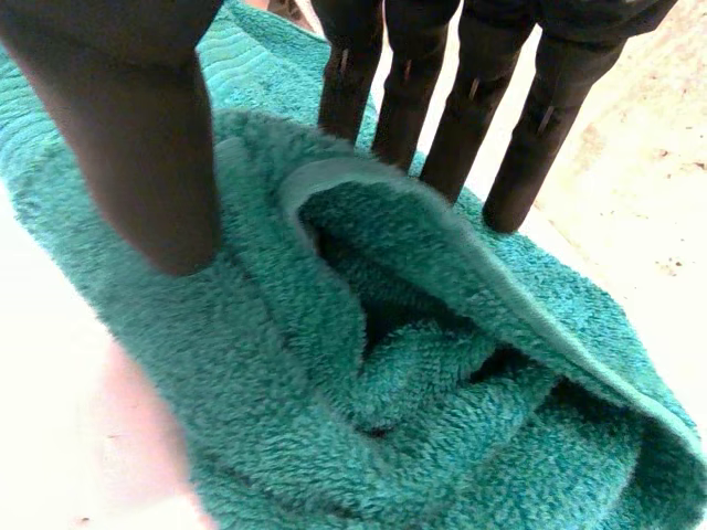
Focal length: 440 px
1. Is the surface at x=629, y=283 less than 90 centimeters away from where the picture was taken? Answer in JSON.
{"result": true}
2. What distance separates the surface at x=683, y=225 from the camera in cm? Round it. Answer in JSON.
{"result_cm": 52}
3. Which has the lower depth value, the surface at x=601, y=216 or the surface at x=673, y=377? Answer in JSON.
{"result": "surface at x=673, y=377"}
4. Could you work out the distance between the surface at x=647, y=254 and the surface at x=629, y=283 in cm? Round it. Answer in JSON.
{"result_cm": 4}
5. 20 centimeters: is the surface at x=650, y=274 farther than that from the camera? Answer in JSON.
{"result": true}
6. Guess how far the surface at x=649, y=339 is from the lens. Answer in cm. Round it. Answer in JSON.
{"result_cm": 53}
7. What distance separates the surface at x=647, y=254 from the camera in cm? Round it. Answer in JSON.
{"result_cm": 54}
